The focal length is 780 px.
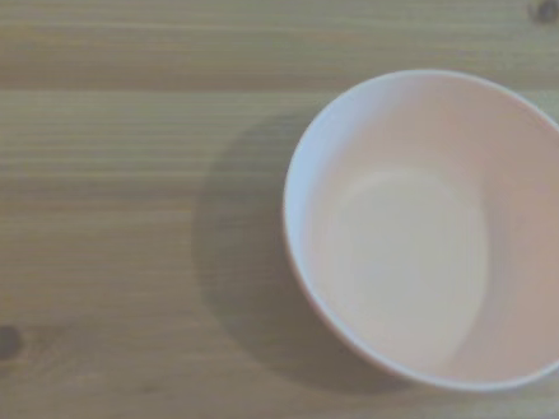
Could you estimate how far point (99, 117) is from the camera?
0.352 meters

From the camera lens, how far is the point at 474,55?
39.6cm

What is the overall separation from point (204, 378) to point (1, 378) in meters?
0.076

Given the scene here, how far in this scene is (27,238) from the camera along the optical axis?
32.2cm

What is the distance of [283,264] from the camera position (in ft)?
1.097

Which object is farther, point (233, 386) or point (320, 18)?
point (320, 18)

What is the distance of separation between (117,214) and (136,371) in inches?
2.67

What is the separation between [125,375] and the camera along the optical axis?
306mm

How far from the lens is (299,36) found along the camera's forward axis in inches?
15.19

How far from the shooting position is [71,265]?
32.1 centimetres

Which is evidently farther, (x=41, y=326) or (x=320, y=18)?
(x=320, y=18)

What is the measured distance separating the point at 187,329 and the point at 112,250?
46 millimetres

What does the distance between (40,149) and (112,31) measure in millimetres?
71

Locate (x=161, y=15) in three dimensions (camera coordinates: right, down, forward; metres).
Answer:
(-0.058, -0.094, 0.379)

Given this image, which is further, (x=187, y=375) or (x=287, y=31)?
(x=287, y=31)

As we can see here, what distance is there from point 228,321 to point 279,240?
0.140 ft

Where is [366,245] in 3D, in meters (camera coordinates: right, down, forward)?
(0.038, 0.016, 0.341)

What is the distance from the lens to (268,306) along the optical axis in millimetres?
326

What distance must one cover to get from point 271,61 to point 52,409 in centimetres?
18.7

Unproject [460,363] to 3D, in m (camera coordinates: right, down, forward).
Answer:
(0.073, 0.062, 0.319)

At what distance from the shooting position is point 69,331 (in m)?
0.310
